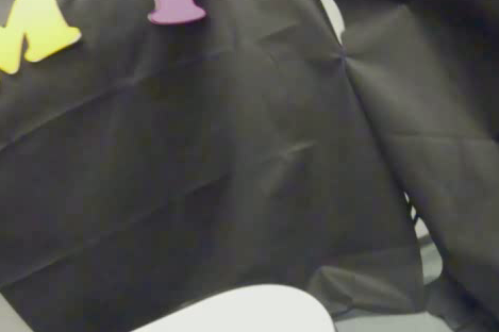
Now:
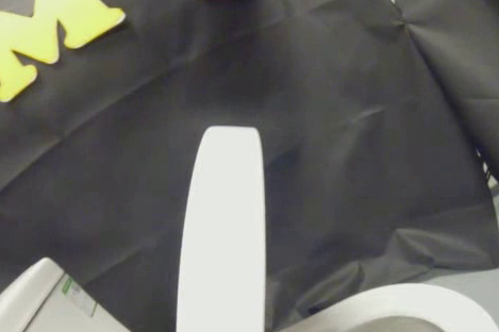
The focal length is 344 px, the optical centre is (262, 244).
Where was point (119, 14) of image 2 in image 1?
[76, 33]
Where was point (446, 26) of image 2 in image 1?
[382, 59]
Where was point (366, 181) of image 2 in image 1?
[289, 214]
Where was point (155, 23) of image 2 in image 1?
[107, 45]
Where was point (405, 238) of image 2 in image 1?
[328, 276]
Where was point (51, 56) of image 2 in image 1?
[12, 67]
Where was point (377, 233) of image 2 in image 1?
[299, 268]
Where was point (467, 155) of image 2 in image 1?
[393, 196]
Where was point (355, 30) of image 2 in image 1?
[298, 63]
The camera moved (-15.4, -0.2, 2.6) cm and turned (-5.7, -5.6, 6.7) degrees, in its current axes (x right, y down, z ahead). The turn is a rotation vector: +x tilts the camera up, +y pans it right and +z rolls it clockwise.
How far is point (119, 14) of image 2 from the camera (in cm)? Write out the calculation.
Same point in image 1: (76, 33)
Lens distortion: too large to triangulate
Depth by eye ≈ 60.6 cm
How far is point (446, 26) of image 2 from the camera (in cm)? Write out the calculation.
Same point in image 1: (382, 59)
Lens distortion: too large to triangulate
Depth by eye ≈ 54.4 cm
